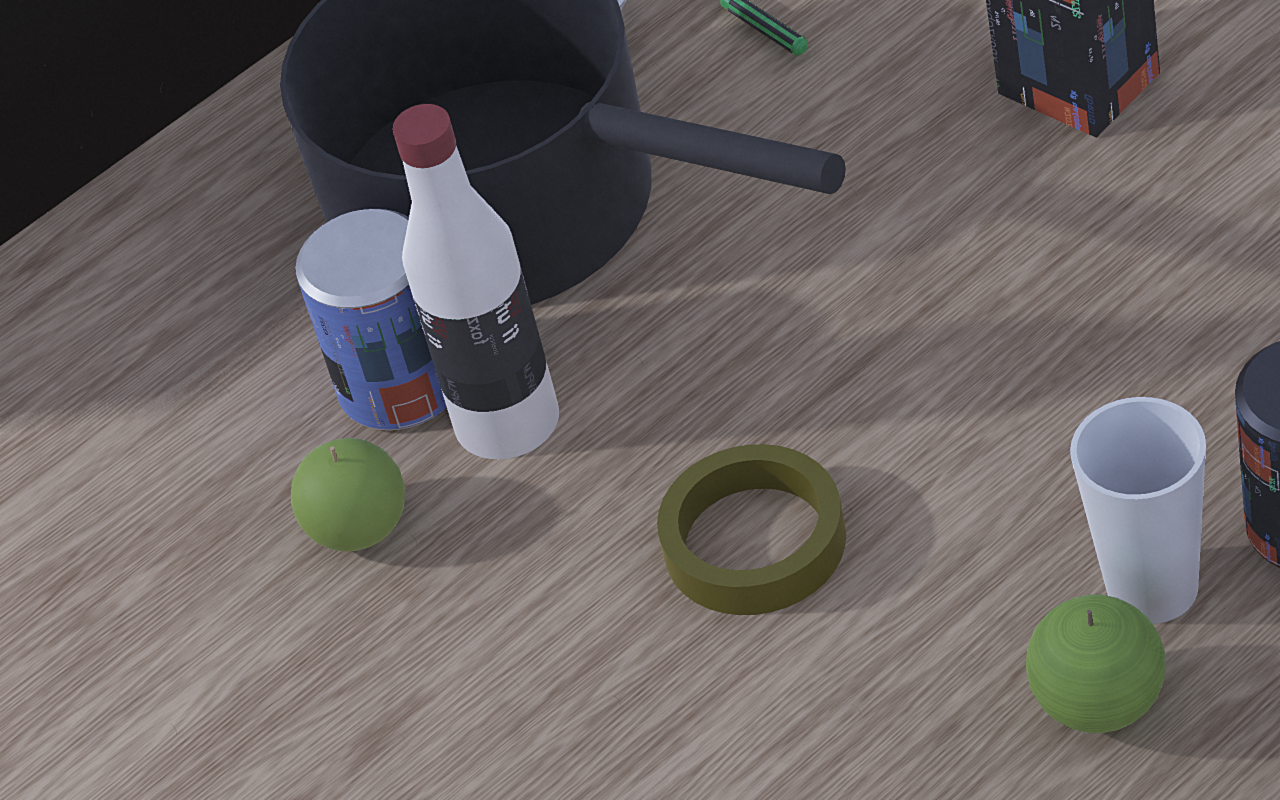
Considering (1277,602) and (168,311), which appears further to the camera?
(168,311)

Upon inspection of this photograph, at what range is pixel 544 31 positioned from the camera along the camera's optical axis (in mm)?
2263

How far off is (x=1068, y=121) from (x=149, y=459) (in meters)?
0.564

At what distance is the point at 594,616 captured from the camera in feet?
6.619

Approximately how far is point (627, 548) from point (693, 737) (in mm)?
136

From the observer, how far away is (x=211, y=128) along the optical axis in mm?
2324

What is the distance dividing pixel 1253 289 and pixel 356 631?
528 millimetres

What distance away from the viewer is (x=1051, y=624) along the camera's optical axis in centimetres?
188.8

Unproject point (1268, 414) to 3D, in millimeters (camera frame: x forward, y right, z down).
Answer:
(1889, 313, 7)

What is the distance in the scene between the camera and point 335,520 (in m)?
2.038

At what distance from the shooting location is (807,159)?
6.612ft

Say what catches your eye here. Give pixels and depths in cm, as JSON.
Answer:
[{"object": "bottle", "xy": [471, 298], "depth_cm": 200.8}]

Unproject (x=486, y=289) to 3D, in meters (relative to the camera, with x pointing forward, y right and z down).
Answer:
(2.008, -0.081, -0.059)

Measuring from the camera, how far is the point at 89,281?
2.252 m

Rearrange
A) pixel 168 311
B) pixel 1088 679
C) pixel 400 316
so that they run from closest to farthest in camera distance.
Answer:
pixel 1088 679 → pixel 400 316 → pixel 168 311

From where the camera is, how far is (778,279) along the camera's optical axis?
7.085 feet

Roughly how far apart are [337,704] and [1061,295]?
465 mm

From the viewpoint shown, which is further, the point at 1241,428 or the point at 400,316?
the point at 400,316
